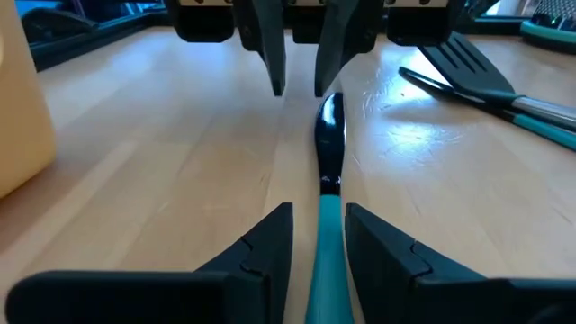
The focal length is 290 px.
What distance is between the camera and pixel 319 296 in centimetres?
8.6

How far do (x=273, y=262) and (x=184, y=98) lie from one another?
22.2cm

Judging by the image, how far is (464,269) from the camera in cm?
6.1

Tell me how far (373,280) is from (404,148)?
101 mm

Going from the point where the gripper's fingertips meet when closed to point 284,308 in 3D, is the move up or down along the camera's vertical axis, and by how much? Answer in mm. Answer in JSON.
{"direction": "down", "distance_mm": 24}

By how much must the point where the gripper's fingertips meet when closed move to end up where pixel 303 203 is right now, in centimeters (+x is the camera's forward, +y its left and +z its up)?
(1.9, 0.4, 0.2)

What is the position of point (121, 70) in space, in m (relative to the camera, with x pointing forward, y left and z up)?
(0.323, 0.190, 0.105)

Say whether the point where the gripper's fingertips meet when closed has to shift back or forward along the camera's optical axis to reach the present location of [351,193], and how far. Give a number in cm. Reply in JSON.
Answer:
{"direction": "forward", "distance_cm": 2.2}

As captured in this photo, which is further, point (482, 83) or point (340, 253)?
point (482, 83)

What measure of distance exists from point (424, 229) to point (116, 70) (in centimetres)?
35.4

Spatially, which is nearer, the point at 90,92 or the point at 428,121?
the point at 428,121

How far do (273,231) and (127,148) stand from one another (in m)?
0.145

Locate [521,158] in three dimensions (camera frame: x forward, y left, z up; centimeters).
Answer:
(15.1, -12.1, 0.3)

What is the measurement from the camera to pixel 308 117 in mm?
203

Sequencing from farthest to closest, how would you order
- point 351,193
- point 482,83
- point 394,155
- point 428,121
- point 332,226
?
point 482,83 > point 428,121 > point 394,155 > point 351,193 > point 332,226

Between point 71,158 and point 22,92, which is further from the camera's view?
point 71,158

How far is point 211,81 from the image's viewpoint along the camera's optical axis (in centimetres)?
29.0

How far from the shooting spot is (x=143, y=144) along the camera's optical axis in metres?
0.186

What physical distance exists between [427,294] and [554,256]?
8.2cm

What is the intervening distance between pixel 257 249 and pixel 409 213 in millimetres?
76

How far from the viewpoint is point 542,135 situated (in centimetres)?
16.9

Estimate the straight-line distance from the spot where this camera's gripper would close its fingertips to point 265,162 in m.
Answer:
0.058

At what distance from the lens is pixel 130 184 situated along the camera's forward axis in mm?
150

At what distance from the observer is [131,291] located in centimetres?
3.5

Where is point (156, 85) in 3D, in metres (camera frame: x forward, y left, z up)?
(0.279, 0.129, 0.076)

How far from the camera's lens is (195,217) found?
4.97 inches

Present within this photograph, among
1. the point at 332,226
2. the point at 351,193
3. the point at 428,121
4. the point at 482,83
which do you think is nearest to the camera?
the point at 332,226
